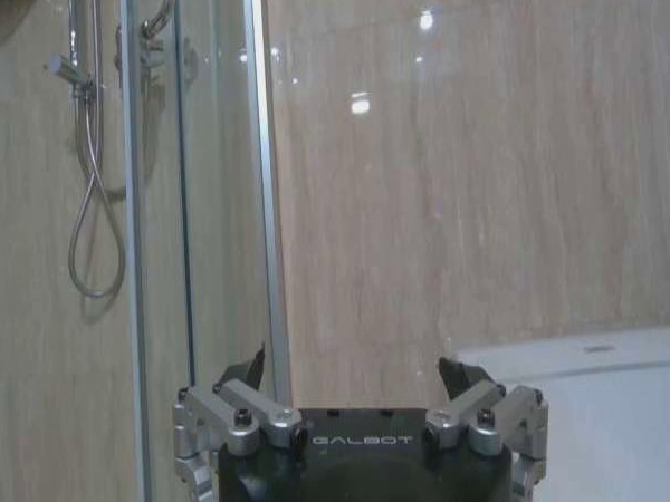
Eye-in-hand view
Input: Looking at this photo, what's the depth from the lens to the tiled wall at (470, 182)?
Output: 837 mm.
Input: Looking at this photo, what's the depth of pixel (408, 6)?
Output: 906 mm.
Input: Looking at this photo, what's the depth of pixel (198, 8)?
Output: 615 mm.
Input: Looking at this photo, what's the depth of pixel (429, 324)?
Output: 806 mm.
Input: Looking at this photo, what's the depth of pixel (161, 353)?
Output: 470 mm.
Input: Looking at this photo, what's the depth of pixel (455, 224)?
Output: 829 mm.
